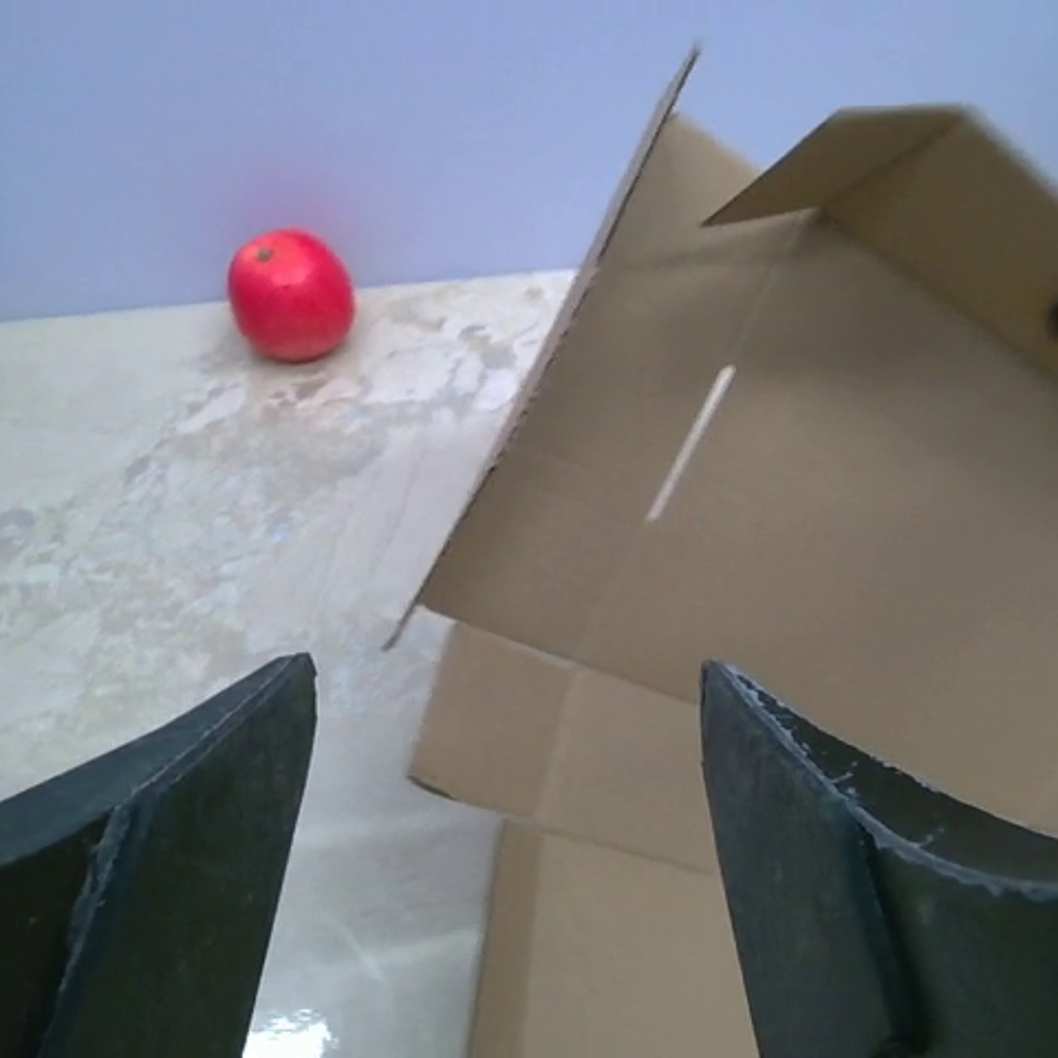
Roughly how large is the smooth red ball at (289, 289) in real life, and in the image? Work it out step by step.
Real size ≈ 8.0 cm
Edge pixels: (270, 232), (313, 359)
Size in pixels = √((313 - 270)² + (359 - 232)²) = 134 px
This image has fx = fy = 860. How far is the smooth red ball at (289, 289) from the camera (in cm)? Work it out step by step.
Depth = focal length · real size / size in pixels = 860 · 8.0 / 134 = 51.3 cm
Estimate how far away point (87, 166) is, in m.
0.498
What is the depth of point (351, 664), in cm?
44.1
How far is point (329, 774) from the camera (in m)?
0.407
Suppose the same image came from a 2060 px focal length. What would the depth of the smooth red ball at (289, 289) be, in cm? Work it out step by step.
Depth = focal length · real size / size in pixels = 2060 · 8.0 / 134 = 123.0 cm
